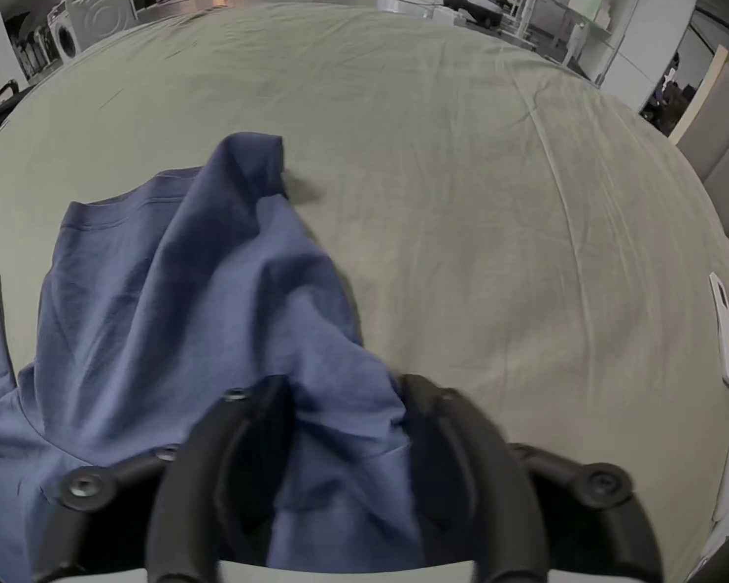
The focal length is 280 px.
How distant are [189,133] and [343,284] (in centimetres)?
16.9

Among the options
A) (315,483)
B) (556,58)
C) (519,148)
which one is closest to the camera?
(315,483)

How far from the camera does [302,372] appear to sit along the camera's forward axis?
0.11 meters

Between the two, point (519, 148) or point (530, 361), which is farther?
point (519, 148)

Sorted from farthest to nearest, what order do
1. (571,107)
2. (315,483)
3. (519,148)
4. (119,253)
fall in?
(571,107) > (519,148) > (119,253) > (315,483)

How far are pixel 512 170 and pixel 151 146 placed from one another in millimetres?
276

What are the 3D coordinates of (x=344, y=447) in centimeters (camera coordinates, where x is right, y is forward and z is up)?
(-0.7, 10.1, -6.2)

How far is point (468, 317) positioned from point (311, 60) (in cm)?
28.5

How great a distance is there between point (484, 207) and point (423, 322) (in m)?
0.09

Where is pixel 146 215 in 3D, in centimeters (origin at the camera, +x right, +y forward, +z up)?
(-12.3, 12.3, 4.0)

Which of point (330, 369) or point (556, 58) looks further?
point (556, 58)

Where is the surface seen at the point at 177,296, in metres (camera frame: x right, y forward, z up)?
(-0.086, 0.110, -0.004)

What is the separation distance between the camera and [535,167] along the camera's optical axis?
0.18 m

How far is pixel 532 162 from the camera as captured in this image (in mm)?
185

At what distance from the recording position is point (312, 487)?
0.09 m

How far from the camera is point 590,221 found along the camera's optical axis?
0.17 meters

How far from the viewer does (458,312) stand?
12.9 cm

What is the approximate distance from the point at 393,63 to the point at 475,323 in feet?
0.91

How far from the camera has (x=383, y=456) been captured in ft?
0.32

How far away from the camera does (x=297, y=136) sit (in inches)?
6.51

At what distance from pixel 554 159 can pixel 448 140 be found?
0.11 metres

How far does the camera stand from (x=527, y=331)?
0.13m

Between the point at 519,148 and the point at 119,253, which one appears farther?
the point at 519,148
